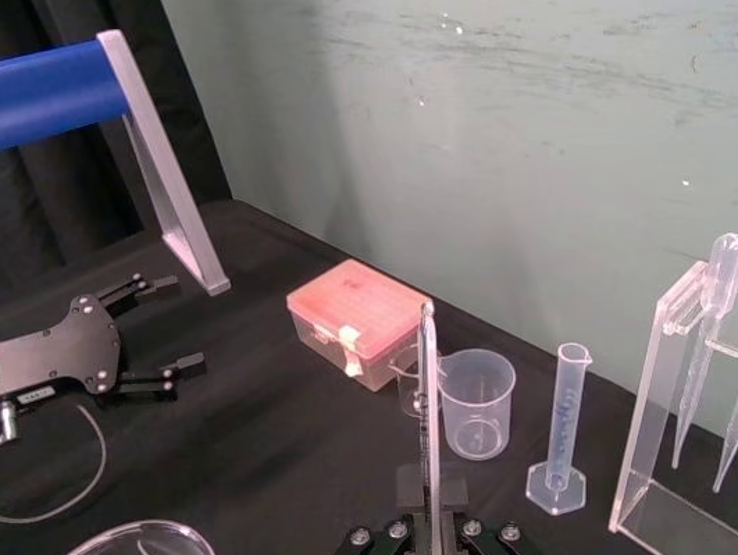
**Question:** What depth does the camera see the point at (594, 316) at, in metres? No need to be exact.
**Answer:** 0.78m

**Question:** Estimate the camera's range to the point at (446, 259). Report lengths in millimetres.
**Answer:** 980mm

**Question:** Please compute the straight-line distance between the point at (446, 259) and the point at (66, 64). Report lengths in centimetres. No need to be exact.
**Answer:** 64cm

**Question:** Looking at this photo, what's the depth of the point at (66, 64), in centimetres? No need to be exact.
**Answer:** 52cm

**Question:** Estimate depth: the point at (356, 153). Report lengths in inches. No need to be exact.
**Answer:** 41in

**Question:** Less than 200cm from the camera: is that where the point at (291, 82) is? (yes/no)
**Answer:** yes

